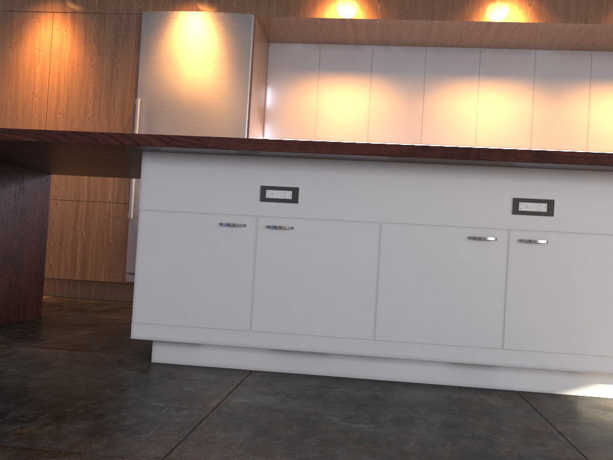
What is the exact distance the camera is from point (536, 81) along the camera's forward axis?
4.75 metres

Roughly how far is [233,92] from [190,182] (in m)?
2.32

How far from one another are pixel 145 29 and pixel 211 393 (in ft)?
11.9

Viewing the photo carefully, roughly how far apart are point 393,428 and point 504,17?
3736mm

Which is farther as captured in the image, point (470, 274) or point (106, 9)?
point (106, 9)

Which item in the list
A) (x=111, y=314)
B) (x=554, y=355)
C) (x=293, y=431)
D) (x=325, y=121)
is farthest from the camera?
(x=325, y=121)

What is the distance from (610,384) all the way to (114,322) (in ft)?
9.07

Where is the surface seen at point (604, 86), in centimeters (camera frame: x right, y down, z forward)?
(244, -137, 470)

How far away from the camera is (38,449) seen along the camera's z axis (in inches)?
51.6

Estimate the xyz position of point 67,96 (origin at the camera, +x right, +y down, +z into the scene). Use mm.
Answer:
(-2237, -1237, 4528)

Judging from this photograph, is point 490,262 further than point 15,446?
Yes

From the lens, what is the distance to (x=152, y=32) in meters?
4.43

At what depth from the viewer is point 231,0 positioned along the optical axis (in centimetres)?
443

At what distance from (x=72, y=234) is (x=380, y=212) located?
3329mm

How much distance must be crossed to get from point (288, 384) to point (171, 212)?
2.87 ft

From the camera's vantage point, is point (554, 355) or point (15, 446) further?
point (554, 355)

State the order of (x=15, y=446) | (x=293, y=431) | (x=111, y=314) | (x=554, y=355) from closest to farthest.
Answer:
(x=15, y=446) < (x=293, y=431) < (x=554, y=355) < (x=111, y=314)

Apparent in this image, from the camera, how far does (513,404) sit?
1970 mm

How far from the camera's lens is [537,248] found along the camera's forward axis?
6.99ft

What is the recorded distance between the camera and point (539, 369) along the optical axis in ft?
7.15

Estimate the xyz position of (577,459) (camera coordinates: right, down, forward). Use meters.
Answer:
(0.68, 0.60, 1.45)

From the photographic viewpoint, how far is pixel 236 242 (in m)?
2.23

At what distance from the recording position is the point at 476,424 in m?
1.70
